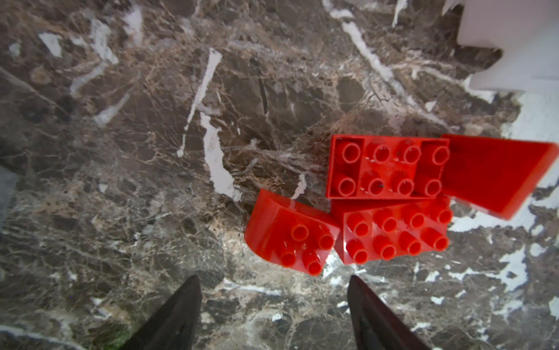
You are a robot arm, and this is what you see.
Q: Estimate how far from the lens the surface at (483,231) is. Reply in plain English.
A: Seen from the camera, the surface at (483,231) lies at a depth of 14.2 centimeters.
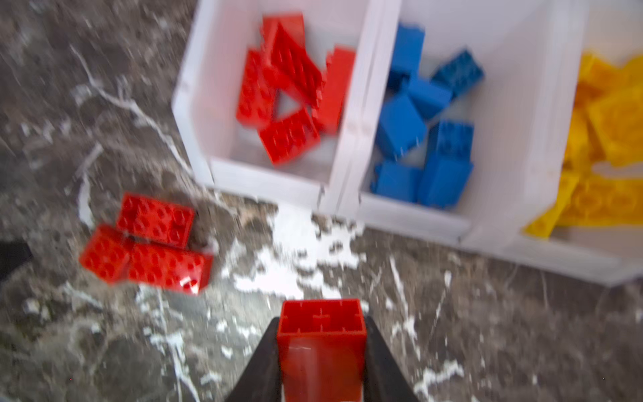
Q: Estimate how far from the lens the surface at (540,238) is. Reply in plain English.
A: Seen from the camera, the surface at (540,238) lies at a depth of 17.3 centimeters.
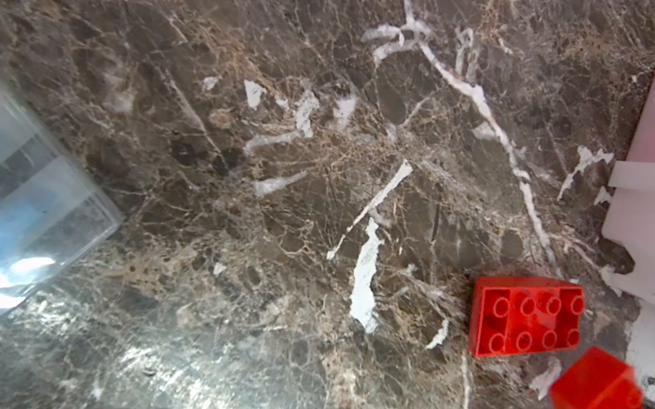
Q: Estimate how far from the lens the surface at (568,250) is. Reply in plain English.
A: Seen from the camera, the surface at (568,250) lies at a depth of 23.6 centimeters.
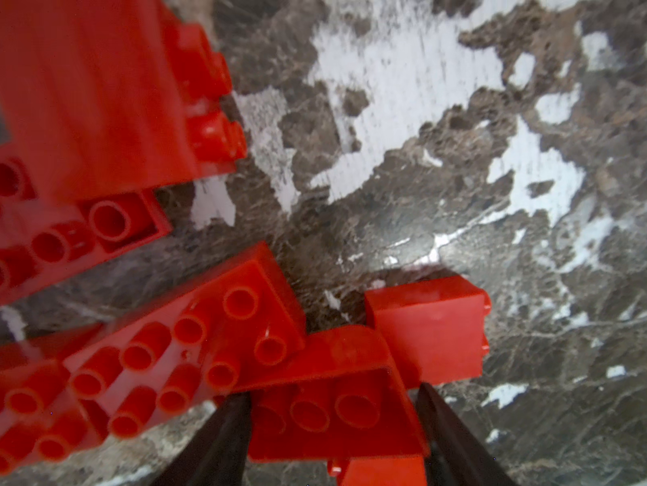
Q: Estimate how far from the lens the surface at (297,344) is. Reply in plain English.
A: Seen from the camera, the surface at (297,344) lies at a depth of 8.3 centimeters.
